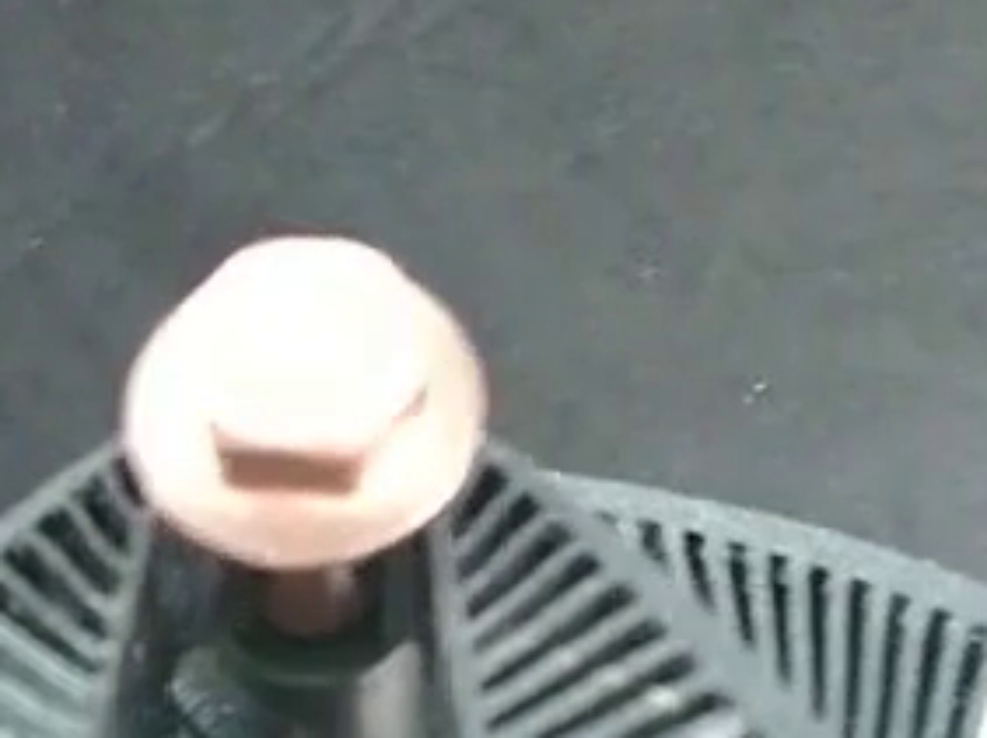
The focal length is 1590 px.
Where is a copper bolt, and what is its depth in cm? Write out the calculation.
Location: (302, 407)
Endpoints: (186, 302), (424, 524)
Size in pixels = sqrt((424 - 186)^2 + (524 - 302)^2) = 325 px
Physical size ≈ 2.3 cm
Distance from the camera = focal length * physical size / size in pixels = 1590 * 2.3 / 325 = 11.3 cm
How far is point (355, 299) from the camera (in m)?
0.112
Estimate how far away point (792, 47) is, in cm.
33.1
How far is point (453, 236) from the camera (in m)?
0.302
